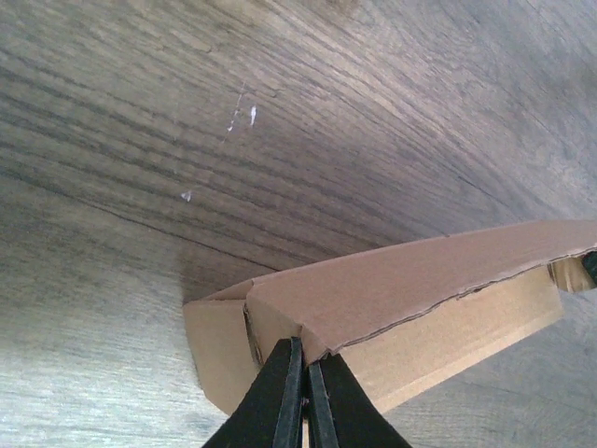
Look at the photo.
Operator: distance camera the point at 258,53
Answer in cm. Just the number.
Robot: 22.2
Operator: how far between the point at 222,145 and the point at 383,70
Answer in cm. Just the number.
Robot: 14.6
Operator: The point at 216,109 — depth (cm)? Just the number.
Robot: 20.7
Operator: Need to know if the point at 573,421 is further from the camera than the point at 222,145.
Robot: yes
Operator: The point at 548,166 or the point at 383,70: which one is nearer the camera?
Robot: point at 383,70
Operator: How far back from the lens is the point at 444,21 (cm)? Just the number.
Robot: 31.6
